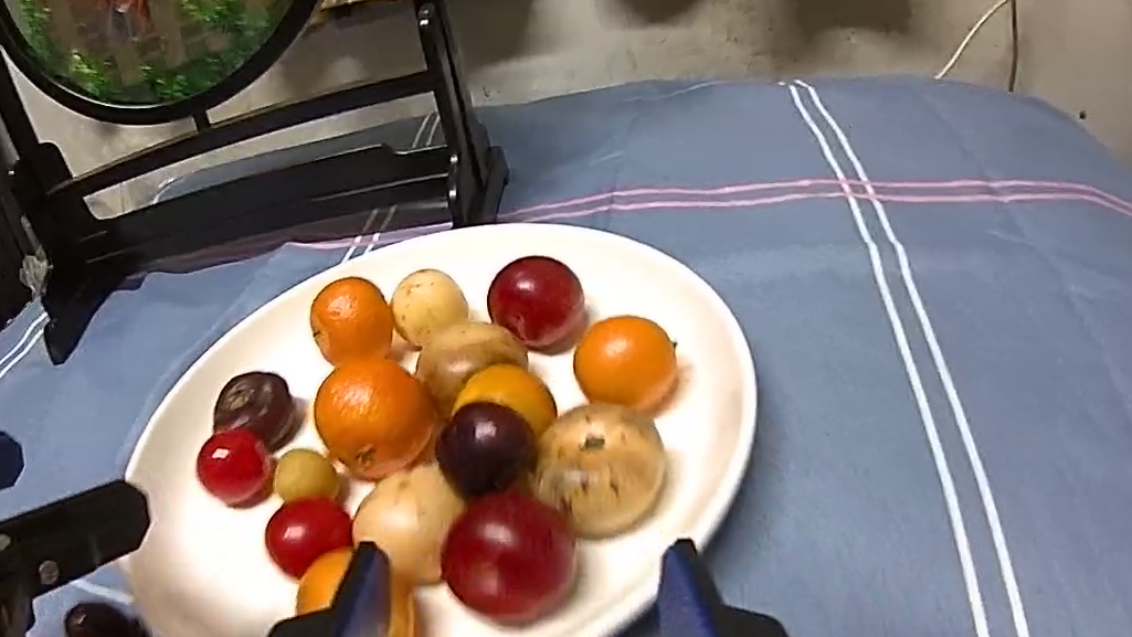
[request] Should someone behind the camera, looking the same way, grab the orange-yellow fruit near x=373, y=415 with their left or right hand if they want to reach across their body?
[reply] right
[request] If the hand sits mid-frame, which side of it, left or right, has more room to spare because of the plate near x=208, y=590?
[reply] right
